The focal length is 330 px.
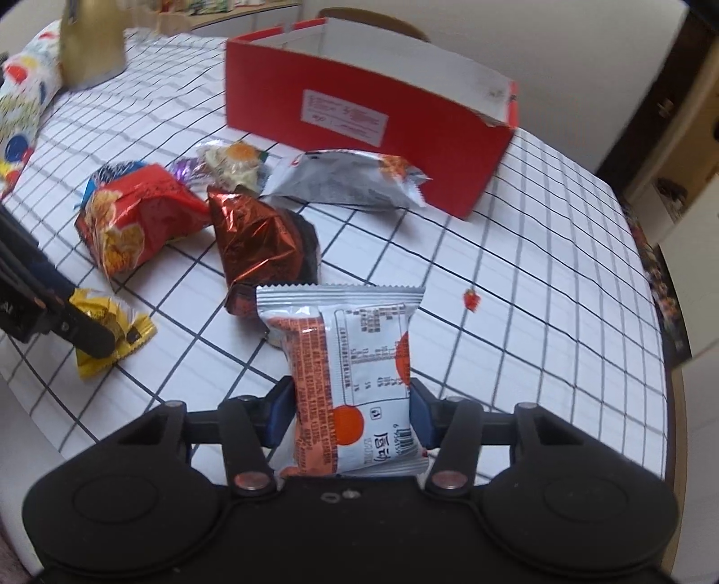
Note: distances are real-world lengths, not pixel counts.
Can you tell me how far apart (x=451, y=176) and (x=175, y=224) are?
22.0cm

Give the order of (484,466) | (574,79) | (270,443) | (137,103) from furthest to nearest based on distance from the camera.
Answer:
(574,79) → (137,103) → (484,466) → (270,443)

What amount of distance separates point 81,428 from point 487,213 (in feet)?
1.26

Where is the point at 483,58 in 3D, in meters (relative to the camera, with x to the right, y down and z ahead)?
(0.448, -0.847, 0.841)

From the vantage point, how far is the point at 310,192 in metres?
0.26

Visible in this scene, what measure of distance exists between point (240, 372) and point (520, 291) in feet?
0.75

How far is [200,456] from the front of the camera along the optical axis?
0.15 meters

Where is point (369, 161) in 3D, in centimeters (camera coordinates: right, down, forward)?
(1.3, -10.8, 23.3)

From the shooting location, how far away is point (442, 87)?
364 millimetres

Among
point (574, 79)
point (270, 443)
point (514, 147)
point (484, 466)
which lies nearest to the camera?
point (270, 443)

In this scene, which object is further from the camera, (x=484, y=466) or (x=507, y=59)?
(x=507, y=59)

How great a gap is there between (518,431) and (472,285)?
0.635 feet

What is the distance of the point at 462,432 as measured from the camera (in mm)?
76

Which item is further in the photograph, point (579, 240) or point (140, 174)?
point (579, 240)

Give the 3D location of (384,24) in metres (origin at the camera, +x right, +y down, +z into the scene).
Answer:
(0.108, -0.945, 0.822)

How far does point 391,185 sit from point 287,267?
0.371ft

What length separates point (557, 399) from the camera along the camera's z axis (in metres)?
0.21

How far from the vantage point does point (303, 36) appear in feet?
1.05

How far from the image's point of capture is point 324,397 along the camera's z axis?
0.12m

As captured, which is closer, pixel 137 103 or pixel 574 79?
pixel 137 103

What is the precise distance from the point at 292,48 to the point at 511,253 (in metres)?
0.35

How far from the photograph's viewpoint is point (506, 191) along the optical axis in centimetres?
34.4

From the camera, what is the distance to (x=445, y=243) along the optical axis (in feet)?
0.90
